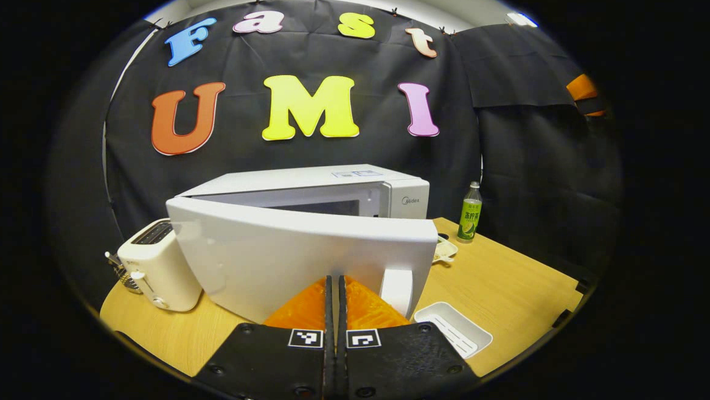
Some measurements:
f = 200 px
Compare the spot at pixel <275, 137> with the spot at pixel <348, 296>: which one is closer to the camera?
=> the spot at pixel <348, 296>
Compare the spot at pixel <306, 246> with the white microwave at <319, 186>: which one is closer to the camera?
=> the spot at pixel <306, 246>
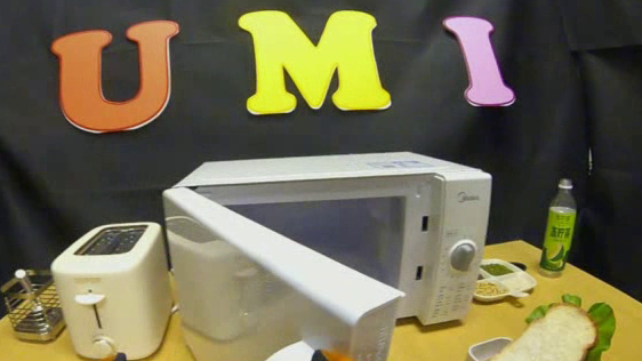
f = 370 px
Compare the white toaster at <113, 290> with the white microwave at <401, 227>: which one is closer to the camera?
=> the white toaster
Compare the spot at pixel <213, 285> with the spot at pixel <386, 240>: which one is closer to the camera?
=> the spot at pixel <213, 285>
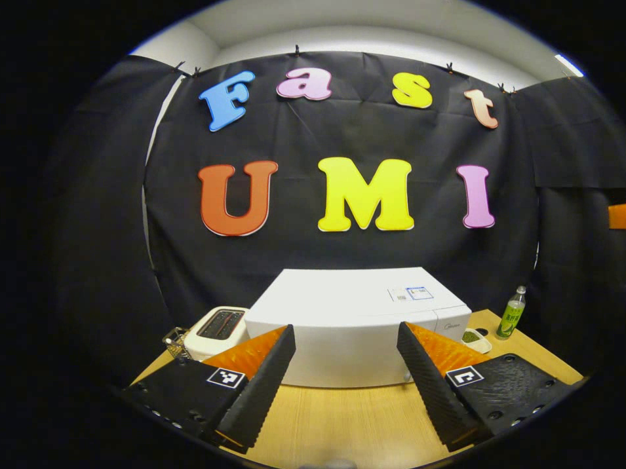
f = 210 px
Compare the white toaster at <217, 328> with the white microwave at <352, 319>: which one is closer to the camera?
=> the white microwave
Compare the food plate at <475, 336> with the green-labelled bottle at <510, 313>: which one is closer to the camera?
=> the green-labelled bottle
